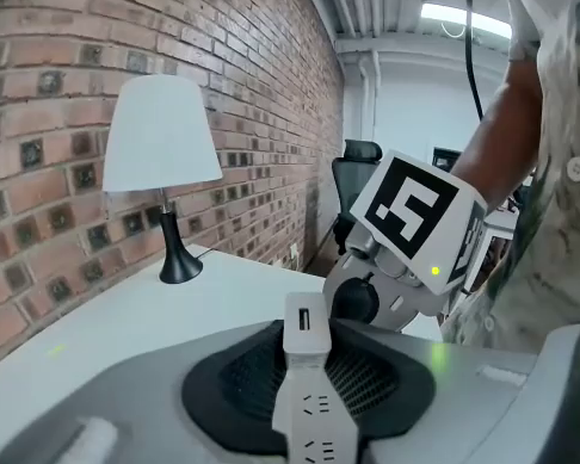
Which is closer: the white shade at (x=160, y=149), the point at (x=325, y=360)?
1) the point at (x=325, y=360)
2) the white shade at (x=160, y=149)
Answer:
1) the point at (x=325, y=360)
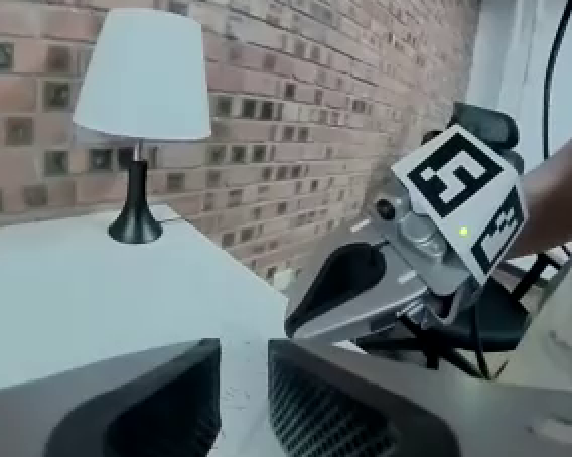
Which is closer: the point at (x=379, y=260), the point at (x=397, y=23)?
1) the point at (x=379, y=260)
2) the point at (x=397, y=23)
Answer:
1) the point at (x=379, y=260)
